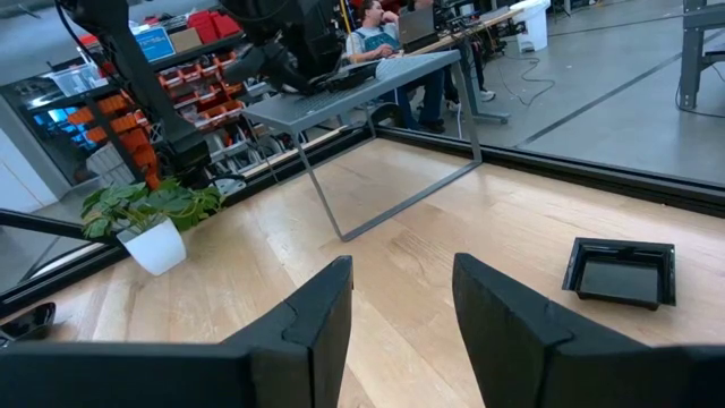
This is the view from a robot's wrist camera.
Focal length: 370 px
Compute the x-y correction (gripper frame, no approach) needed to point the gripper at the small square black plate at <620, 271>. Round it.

Right by 18 cm / down by 8 cm.

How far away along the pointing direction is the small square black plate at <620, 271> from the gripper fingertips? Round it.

14 cm.

